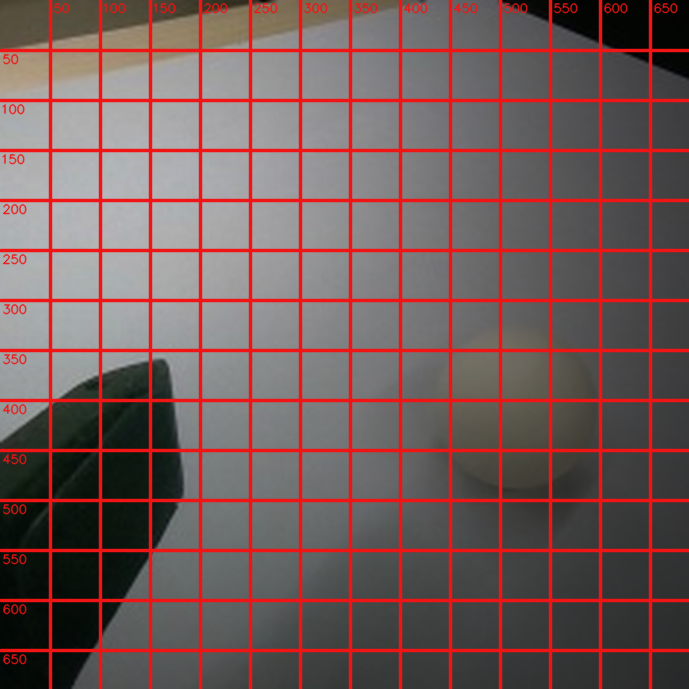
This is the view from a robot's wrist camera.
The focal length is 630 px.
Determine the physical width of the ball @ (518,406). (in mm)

37 mm, roughly.

